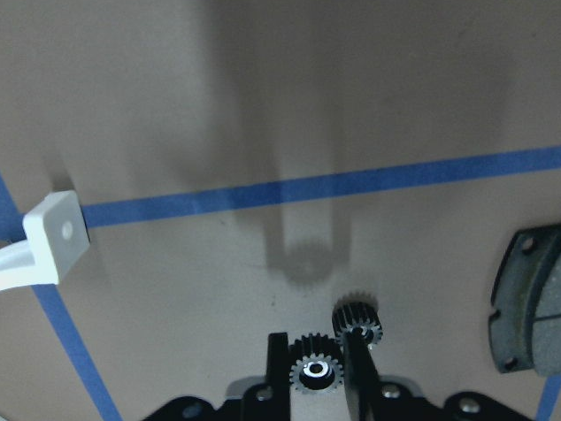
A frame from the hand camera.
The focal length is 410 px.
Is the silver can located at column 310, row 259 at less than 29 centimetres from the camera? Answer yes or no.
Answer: I can't see the silver can here.
